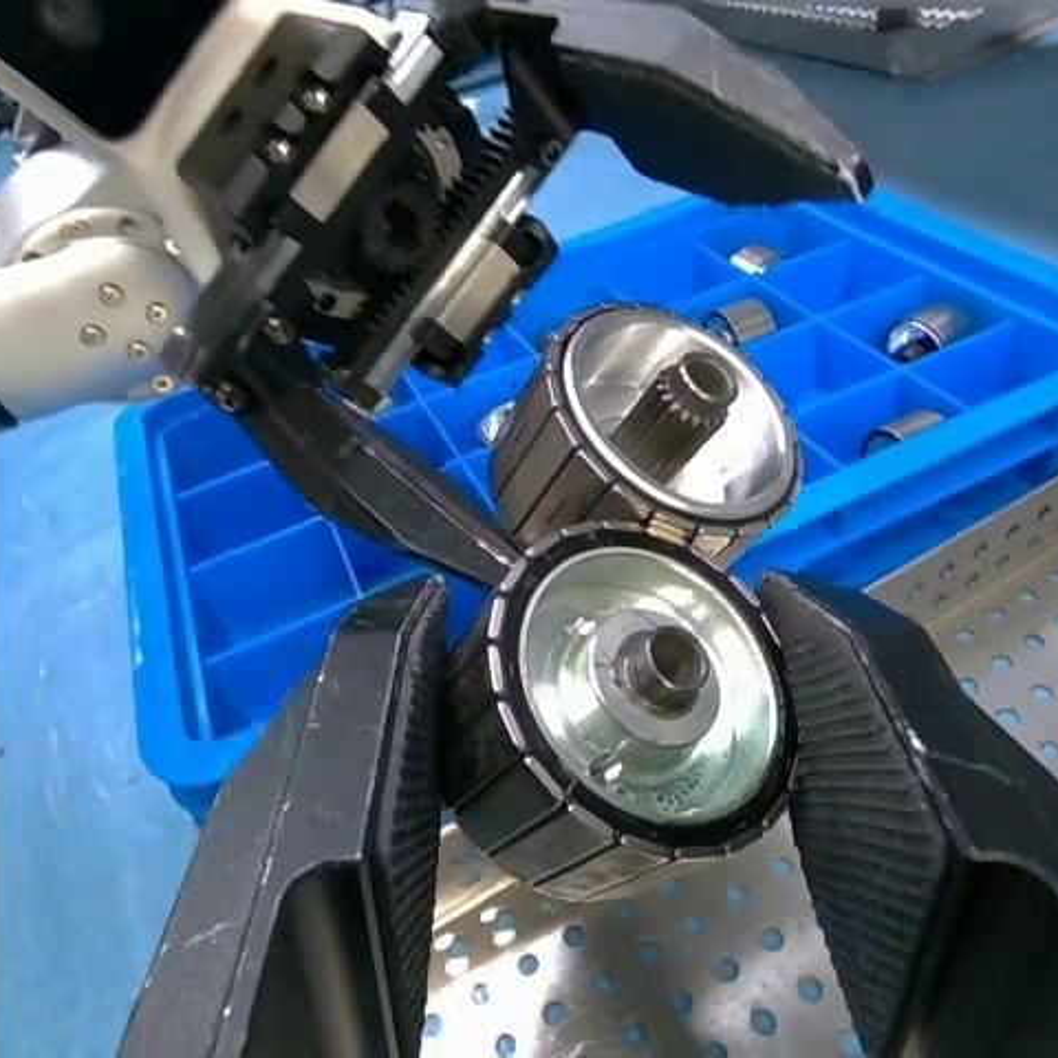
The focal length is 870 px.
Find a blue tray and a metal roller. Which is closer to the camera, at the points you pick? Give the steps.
Blue tray: pixel (243, 578), depth ~ 30.5 cm
Metal roller: pixel (620, 737), depth ~ 8.1 cm
Comparison: 8.1 < 30.5
Answer: metal roller
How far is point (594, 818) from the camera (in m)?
0.077
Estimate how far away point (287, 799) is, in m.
0.062
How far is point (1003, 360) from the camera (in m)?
0.326
